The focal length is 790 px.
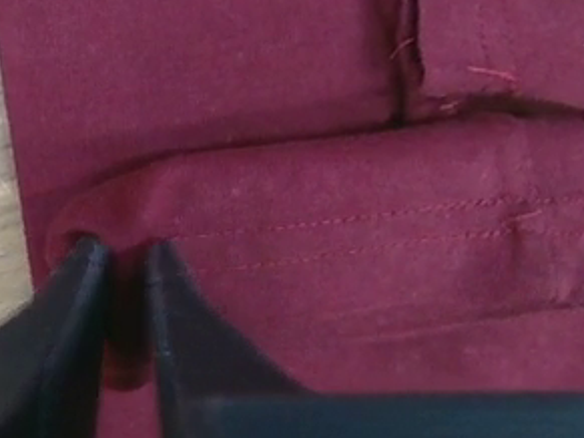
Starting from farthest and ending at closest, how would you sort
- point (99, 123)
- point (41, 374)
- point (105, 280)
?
point (99, 123)
point (105, 280)
point (41, 374)

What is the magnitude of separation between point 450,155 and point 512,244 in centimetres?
2.3

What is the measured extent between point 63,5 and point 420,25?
76 mm

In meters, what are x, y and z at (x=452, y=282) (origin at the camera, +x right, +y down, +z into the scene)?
(0.033, 0.013, 0.174)

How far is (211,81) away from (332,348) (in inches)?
2.74

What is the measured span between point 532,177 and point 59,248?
9.9cm

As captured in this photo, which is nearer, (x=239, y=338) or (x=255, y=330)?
(x=239, y=338)

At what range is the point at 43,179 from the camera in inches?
6.38

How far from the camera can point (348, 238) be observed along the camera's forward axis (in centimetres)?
16.5

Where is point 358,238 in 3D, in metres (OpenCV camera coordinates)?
(0.013, 0.004, 0.166)

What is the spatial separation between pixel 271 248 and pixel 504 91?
2.39 inches

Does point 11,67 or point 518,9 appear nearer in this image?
point 11,67

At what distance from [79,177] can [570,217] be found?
0.342 feet

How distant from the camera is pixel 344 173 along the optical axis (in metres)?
0.16

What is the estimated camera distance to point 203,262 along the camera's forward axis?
158mm

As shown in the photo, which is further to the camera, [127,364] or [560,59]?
[560,59]

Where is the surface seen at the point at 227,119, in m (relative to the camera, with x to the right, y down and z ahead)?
(-0.014, -0.022, 0.171)

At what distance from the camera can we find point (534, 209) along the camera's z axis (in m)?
0.17

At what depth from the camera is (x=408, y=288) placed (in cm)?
17.1

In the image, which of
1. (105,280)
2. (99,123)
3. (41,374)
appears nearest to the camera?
(41,374)

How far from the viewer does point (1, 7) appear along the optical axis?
149 mm

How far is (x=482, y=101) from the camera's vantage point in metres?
0.18

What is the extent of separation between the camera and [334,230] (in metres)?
0.16
